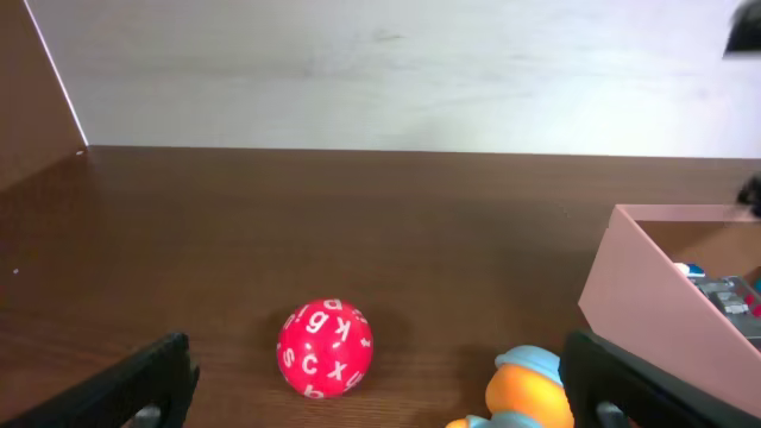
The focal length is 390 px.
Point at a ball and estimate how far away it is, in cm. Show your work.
Location: (326, 337)
Edge pixels: (325, 300), (325, 397)
Apparent size = 397 - 300 = 97 px
Actual size ≈ 5.8 cm
Depth = focal length * actual size / apparent size = 390 * 5.8 / 97 = 23.3 cm
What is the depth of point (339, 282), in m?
0.359
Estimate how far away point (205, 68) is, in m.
0.574
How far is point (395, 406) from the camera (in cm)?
25.5
